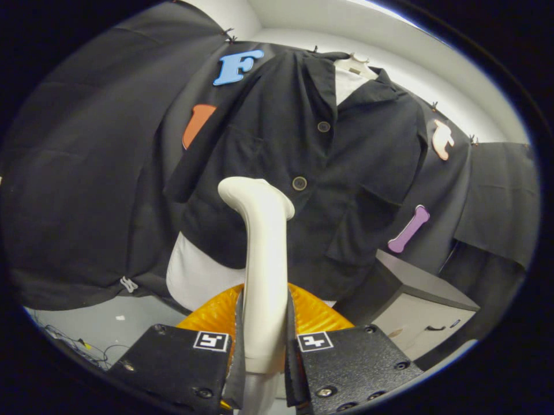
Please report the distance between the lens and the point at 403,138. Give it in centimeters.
In this image, the depth of the point at 403,138 is roughly 29.7 centimeters.
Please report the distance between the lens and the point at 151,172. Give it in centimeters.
In this image, the depth of the point at 151,172 is roughly 80.9 centimeters.
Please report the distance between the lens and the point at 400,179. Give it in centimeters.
In this image, the depth of the point at 400,179 is roughly 29.7 centimeters.
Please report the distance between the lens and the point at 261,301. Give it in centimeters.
In this image, the depth of the point at 261,301 is roughly 10.1 centimeters.
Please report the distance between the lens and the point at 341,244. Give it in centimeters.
In this image, the depth of the point at 341,244 is roughly 29.9 centimeters.
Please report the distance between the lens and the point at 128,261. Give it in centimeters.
In this image, the depth of the point at 128,261 is roughly 89.9 centimeters.
